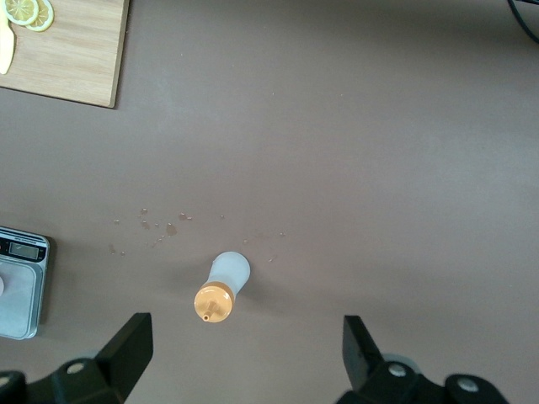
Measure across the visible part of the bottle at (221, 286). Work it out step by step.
Physical size ≈ 4.9 cm
Edges: (207, 279), (237, 295)
Size in the image = √((237 − 207)² + (295 − 279)²) = 34 px
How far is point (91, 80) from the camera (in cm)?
56.9
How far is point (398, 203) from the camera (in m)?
0.581
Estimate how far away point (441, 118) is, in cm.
56.3
